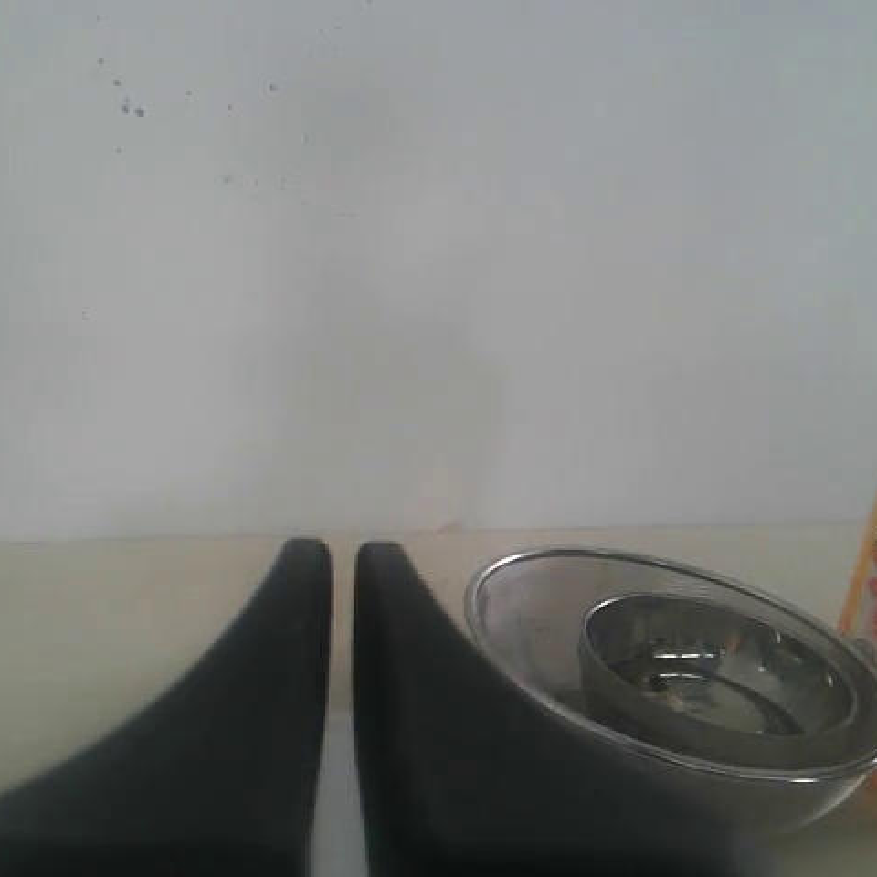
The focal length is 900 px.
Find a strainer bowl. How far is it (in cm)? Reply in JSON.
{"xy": [528, 629], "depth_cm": 56.1}
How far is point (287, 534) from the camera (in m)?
0.75
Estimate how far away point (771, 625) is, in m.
0.53
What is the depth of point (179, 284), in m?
0.66
